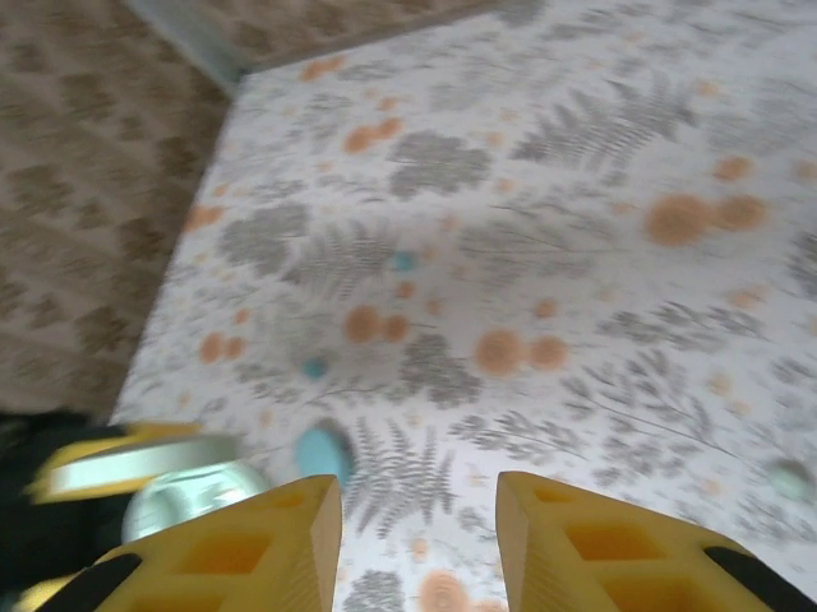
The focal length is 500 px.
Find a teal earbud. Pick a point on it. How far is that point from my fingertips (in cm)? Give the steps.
Where the fingertips would meet: pixel (418, 495), depth ~ 9.3 cm
Teal earbud: pixel (323, 453), depth ~ 43.6 cm
Ahead = object depth - fingertip depth = 43.6 - 9.3 = 34.3 cm
Right of the fingertips ~ -7.9 cm
Down from the fingertips ~ 9.4 cm
Distance = sqrt(ahead**2 + right**2 + down**2) = sqrt(34.3**2 + (-7.9)**2 + 9.4**2) = 36.4 cm
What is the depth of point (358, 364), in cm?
48.3
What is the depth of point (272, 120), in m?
0.705
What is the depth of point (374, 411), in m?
0.456
